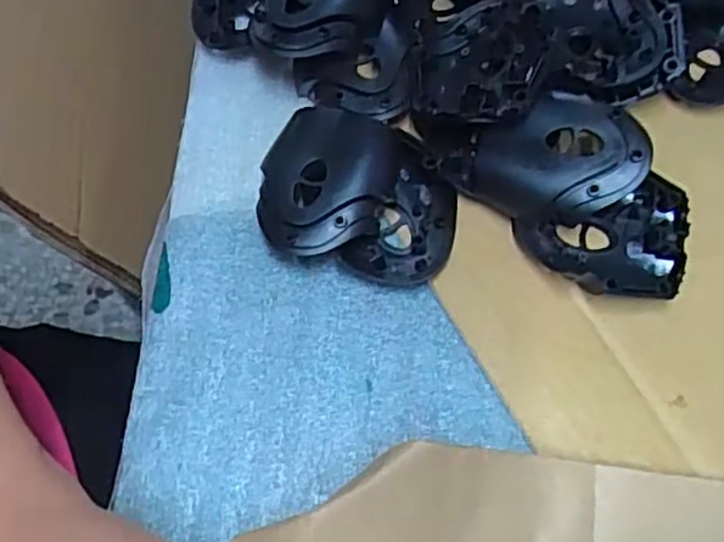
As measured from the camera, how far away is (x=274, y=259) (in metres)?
0.290

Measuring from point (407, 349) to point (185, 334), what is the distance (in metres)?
0.082

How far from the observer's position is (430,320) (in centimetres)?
28.1

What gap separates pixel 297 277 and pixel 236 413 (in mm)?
56

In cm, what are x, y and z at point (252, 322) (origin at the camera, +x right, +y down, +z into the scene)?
(-4.1, 1.9, 28.0)

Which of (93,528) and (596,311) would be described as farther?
(596,311)

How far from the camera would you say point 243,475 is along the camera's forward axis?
25.8cm

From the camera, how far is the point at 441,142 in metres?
0.289

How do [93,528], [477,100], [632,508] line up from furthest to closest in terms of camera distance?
[477,100] > [632,508] > [93,528]

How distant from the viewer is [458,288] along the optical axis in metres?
0.285

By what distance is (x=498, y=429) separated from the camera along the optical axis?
266 mm

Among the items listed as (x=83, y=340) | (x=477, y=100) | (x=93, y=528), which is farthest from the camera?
(x=83, y=340)

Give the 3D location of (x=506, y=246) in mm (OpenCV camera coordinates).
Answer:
(55, -9, 289)

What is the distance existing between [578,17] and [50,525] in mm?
265

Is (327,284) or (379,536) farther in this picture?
(327,284)

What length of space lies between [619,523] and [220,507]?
0.131m

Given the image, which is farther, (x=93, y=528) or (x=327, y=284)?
(x=327, y=284)

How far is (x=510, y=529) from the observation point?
0.238 metres

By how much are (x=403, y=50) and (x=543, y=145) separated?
7.0 centimetres

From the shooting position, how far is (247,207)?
296 mm

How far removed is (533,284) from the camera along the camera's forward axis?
0.928 ft

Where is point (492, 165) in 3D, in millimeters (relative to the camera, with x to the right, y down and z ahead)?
(48, -39, 283)

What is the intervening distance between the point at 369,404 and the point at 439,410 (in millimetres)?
25
